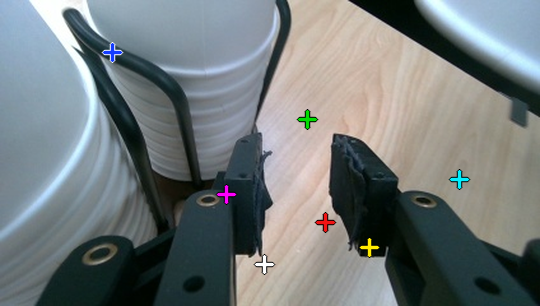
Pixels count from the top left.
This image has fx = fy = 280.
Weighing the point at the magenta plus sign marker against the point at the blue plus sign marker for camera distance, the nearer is the point at the magenta plus sign marker.
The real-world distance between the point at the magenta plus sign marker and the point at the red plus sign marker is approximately 0.171 meters.
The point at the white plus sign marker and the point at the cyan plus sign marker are 0.219 meters apart.
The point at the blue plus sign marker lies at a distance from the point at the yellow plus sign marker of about 0.115 meters.
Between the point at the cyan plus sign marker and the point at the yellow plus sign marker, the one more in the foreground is the point at the yellow plus sign marker.
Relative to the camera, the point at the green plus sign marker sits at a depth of 0.277 meters.
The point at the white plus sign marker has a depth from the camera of 0.202 meters.
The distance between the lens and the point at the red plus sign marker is 0.228 meters.
